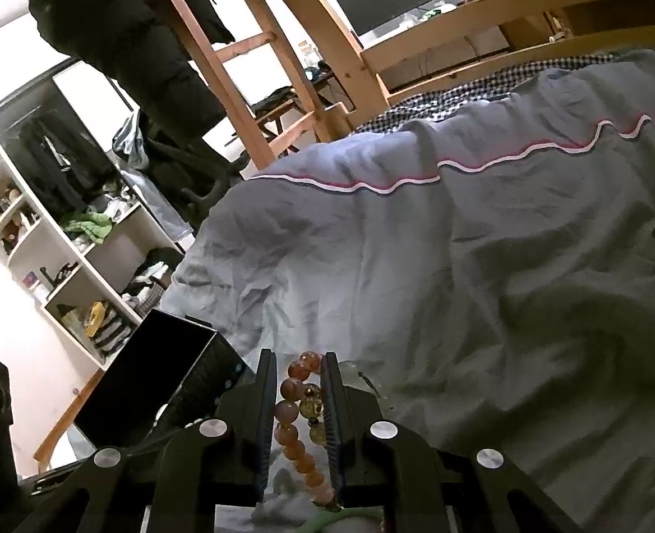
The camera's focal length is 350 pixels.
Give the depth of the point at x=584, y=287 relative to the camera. From the viewpoint of this photo, the point at x=584, y=287 is 173mm away.
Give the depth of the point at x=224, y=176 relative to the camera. From the viewpoint of this photo, the point at x=224, y=176 is 1486mm away.
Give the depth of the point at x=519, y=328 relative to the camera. From the viewpoint of this photo, the point at x=519, y=328 is 202mm away.
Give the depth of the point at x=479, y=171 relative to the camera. From the viewpoint of this photo, the point at x=479, y=171 is 345mm away.
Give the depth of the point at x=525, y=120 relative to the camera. From the viewpoint of this photo, the point at x=525, y=120 is 367mm away.
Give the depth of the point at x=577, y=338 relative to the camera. From the viewpoint of this photo, the point at x=577, y=338 is 169mm away.
